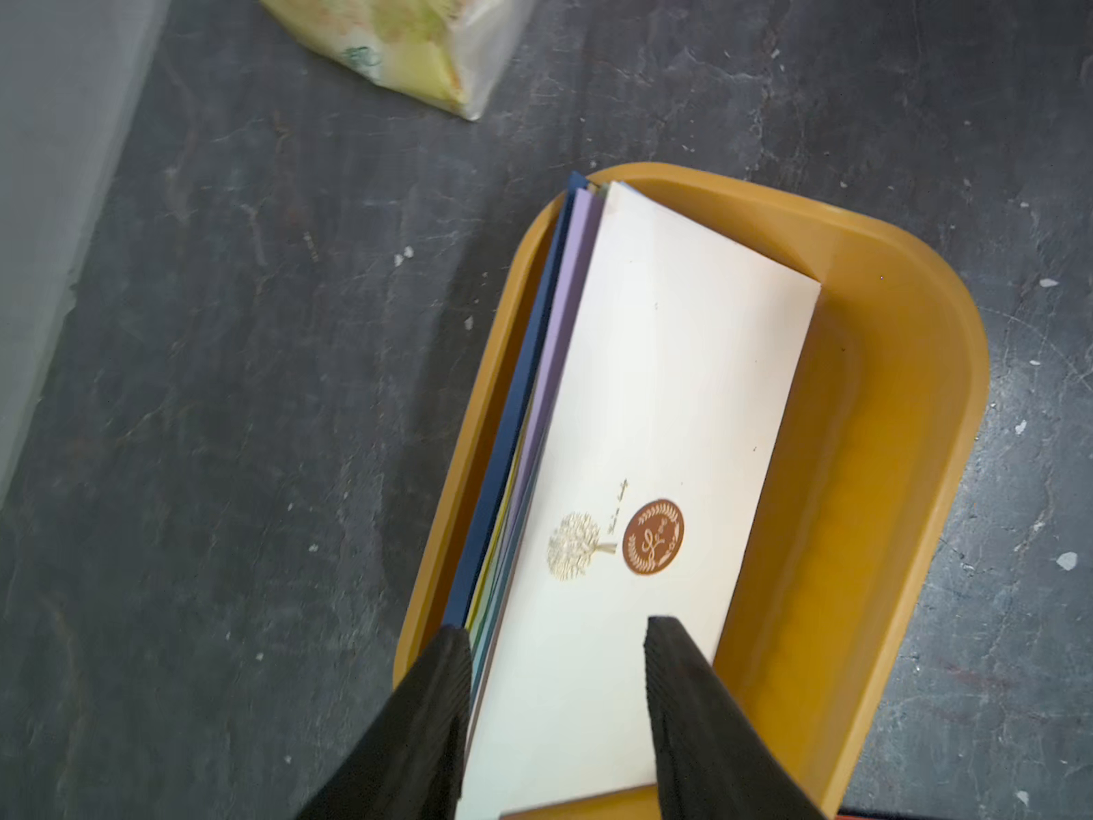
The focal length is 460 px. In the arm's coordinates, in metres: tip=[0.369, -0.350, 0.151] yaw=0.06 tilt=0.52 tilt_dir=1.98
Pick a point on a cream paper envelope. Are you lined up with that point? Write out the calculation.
Cream paper envelope: at (693, 314)
Where the gripper would land: (596, 544)
Gap right in the image ≈ 0.035 m
Gap up in the image ≈ 0.079 m
Image right, in the arm's axes = (cos(yaw), sin(yaw)) = (cos(0.06), sin(0.06)) = (0.998, 0.060)
Image up, in the arm's axes = (-sin(yaw), cos(yaw)) = (-0.060, 0.998)
Move = gap right × image right + gap up × image up = 0.035 × (0.998, 0.060) + 0.079 × (-0.060, 0.998) = (0.030, 0.081) m
New position = tip + move = (0.369, -0.350) + (0.030, 0.081) = (0.399, -0.269) m
Length of the move = √(0.030² + 0.081²) = 0.086 m
Lined up (within 0.02 m)? 0.086 ≥ 0.02, so no
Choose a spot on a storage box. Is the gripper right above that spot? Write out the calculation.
Storage box: at (889, 391)
Where the gripper would land: (596, 544)
Gap right in the image ≈ 0.109 m
Gap up in the image ≈ 0.053 m
Image right, in the arm's axes = (cos(yaw), sin(yaw)) = (cos(0.06), sin(0.06)) = (0.998, 0.060)
Image up, in the arm's axes = (-sin(yaw), cos(yaw)) = (-0.060, 0.998)
Move = gap right × image right + gap up × image up = 0.109 × (0.998, 0.060) + 0.053 × (-0.060, 0.998) = (0.106, 0.059) m
New position = tip + move = (0.369, -0.350) + (0.106, 0.059) = (0.475, -0.291) m
Length of the move = √(0.106² + 0.059²) = 0.121 m
Lined up (within 0.02 m)? 0.121 ≥ 0.02, so no
